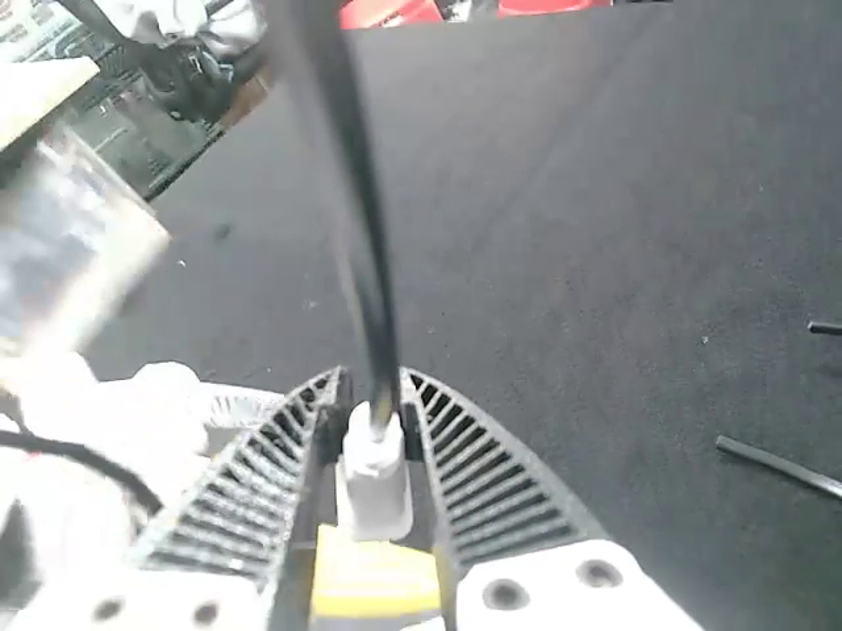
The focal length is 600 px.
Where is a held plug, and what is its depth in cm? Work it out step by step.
Pixel: (375, 480)
Endpoints: (335, 472), (408, 469)
Span in the image = √((408 - 335)² + (472 - 469)²) = 73 px
Physical span ≈ 1.4 cm
Depth = focal length · physical span / span in the image = 600 · 1.4 / 73 = 11.5 cm
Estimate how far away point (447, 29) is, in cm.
58.4
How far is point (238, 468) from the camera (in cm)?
9.5
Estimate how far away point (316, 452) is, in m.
0.103
